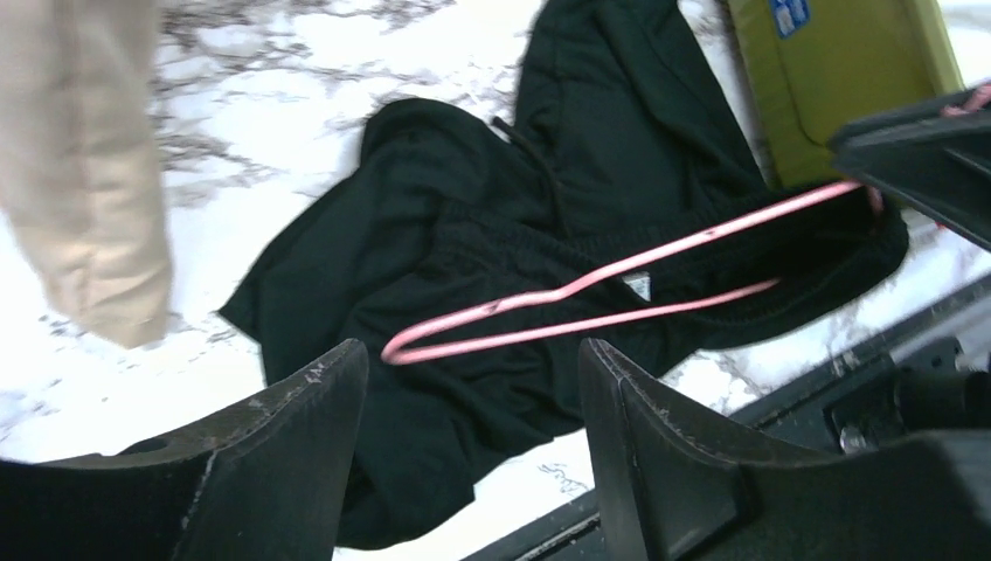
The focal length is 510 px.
Input: Relative to my fingertips, how far to the side is the tan shorts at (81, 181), in m? Round it. Digits only. Count right as positive.
Output: -0.14
Input: Depth of the tan shorts from the viewer, in m? Round it. Digits only.
Output: 0.18
